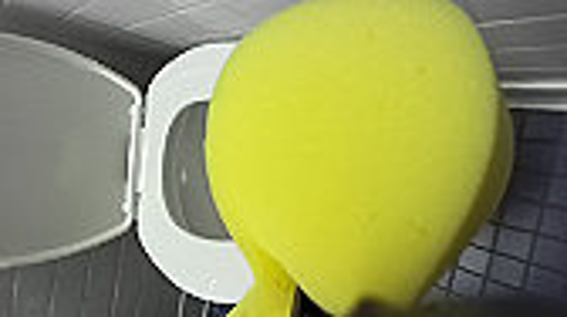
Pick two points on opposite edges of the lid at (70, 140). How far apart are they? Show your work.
Physical span: about 34.8 cm
Edges: (70, 52), (70, 251)
Span in pixels = 251 - 52 = 199 px
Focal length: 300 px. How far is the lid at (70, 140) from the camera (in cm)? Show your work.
Distance = focal length * physical span / span in pixels = 300 * 34.8 / 199 = 52.5 cm
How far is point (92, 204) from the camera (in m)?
0.539
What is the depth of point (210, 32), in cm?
48.4
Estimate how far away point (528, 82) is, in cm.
46.8
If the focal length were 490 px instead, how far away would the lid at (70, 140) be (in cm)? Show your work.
Distance = focal length * physical span / span in pixels = 490 * 34.8 / 199 = 85.7 cm
